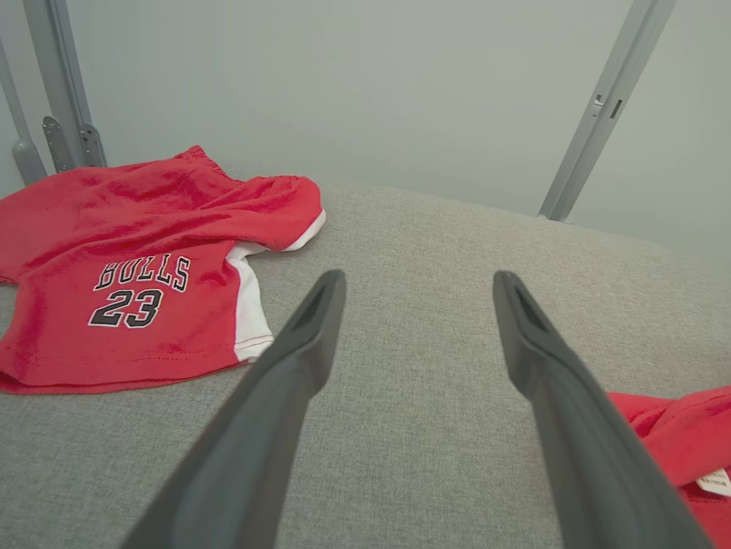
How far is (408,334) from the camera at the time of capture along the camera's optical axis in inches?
10.87

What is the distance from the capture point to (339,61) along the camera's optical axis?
667mm

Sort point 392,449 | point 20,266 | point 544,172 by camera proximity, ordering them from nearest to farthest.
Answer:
1. point 392,449
2. point 20,266
3. point 544,172

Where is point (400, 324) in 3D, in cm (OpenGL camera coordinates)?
(2.7, -3.8, -28.3)

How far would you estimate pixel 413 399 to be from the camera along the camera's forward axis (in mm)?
238

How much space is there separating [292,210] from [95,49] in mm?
677

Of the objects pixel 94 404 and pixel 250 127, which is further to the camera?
pixel 250 127

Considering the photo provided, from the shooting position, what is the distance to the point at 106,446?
0.205 m

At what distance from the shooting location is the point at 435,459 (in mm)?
213

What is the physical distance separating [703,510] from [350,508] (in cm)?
20.6

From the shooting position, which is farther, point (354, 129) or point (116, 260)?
point (354, 129)

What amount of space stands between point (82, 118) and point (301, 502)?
91.4 cm

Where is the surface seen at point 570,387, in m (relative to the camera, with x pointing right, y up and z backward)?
(0.038, -0.021, -0.066)

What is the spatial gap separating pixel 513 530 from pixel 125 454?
20.8 centimetres

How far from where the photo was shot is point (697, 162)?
67.8cm

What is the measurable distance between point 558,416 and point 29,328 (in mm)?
295

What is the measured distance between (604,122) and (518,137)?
0.169 m

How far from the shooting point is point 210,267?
28.5 centimetres

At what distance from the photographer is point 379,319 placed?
0.285 meters

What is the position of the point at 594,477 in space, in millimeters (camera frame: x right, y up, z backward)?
(34, -31, -53)

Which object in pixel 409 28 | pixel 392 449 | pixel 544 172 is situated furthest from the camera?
pixel 544 172

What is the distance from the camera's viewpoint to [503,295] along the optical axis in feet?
0.304

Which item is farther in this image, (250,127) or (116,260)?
(250,127)
